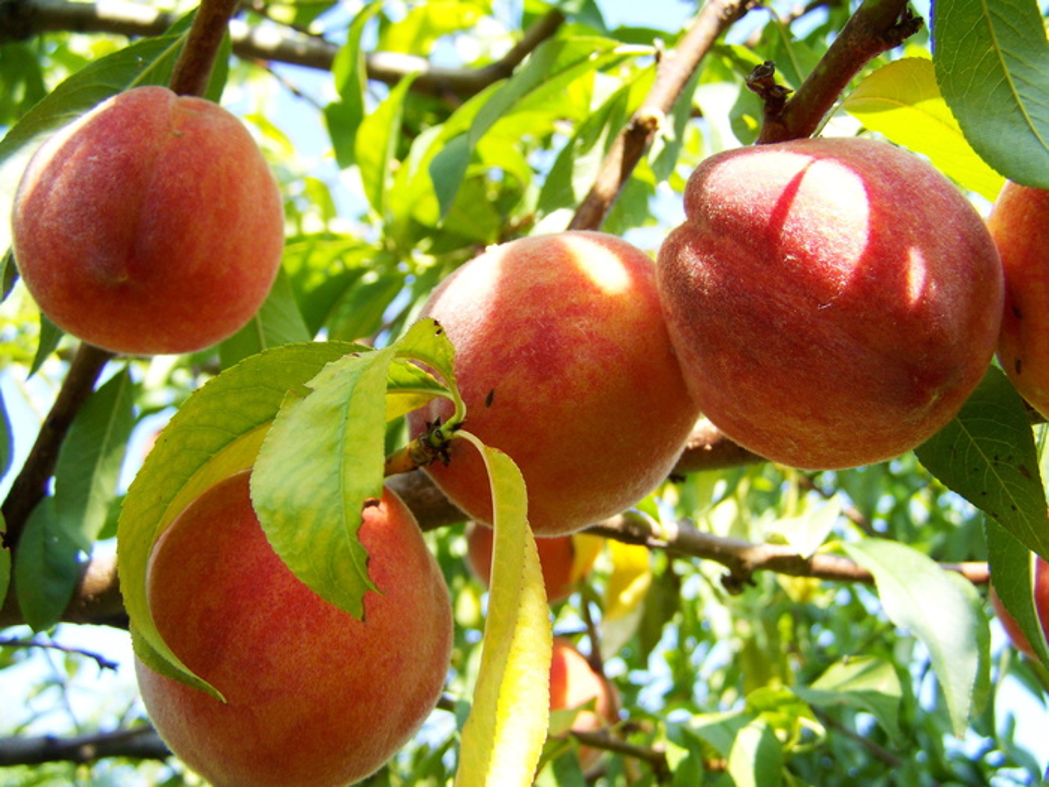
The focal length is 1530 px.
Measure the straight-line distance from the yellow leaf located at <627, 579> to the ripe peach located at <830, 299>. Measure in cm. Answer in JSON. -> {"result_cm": 30.6}
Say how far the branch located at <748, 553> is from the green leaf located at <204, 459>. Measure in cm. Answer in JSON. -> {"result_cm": 21.3}
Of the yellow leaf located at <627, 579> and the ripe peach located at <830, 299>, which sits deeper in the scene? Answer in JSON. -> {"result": "yellow leaf"}
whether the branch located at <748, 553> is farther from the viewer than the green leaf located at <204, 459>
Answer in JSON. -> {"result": true}
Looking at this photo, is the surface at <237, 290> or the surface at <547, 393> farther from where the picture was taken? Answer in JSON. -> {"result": "surface at <237, 290>"}
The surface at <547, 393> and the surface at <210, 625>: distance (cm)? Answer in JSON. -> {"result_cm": 8.8}
